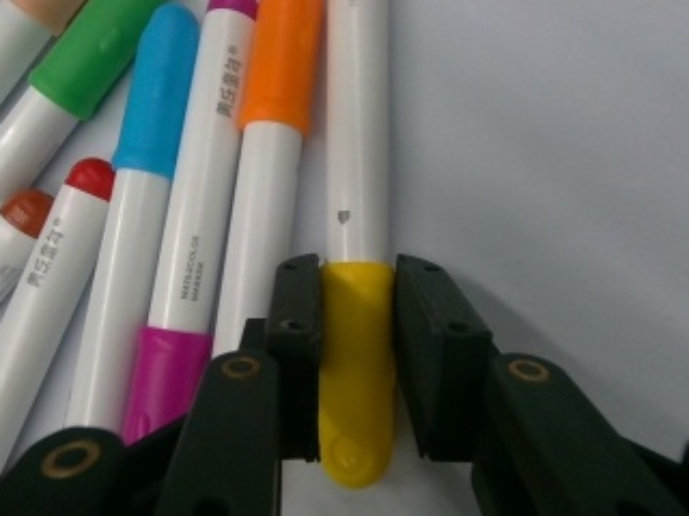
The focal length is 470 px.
(1) Would you say the orange-capped marker at 270,170 lies more than 300 mm from where the camera is?
Solution: no
(2) Work out how far the surface at 76,203 is from the camera's viewpoint. Give it in mm. Just the number.
Solution: 117
(3) Find which of the surface at 668,368 and the surface at 504,366 lies farther from the camera.
Solution: surface at 668,368
(4) What's the straight distance from the orange-capped marker at 270,170 over to the white-barrelled marker at 356,203? Give it in mm. Just the number.
Solution: 23
(5) How much distance separates the camera from the surface at 311,203? Give it in mm. Just the number.
Solution: 120
(6) Checking: how far is the white-barrelled marker at 356,203 from my camera right now? Give it in mm. Just the number.
Solution: 112
(7) What's the distance to the surface at 147,287 from the camera position? Give it in mm. Just the number.
Solution: 116
(8) From the camera's point of view, is the surface at 672,52 or the surface at 485,493 farther away?
Solution: surface at 672,52
